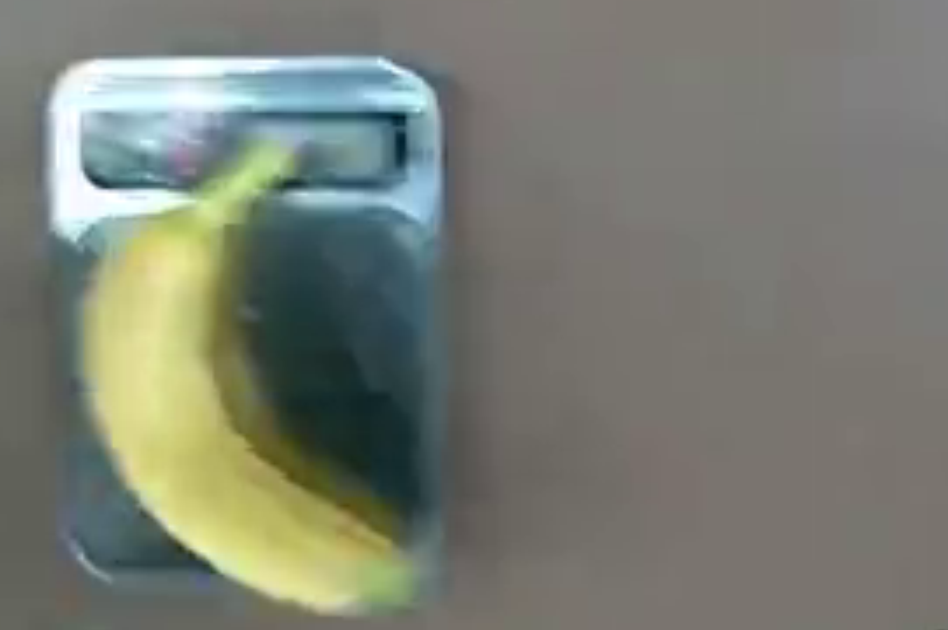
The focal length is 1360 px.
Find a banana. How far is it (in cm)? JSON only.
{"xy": [278, 519], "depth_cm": 47.9}
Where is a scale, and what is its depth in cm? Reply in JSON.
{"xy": [341, 292], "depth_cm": 51.5}
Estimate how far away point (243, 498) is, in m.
0.47
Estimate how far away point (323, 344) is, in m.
0.52
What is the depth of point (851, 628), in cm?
52.8
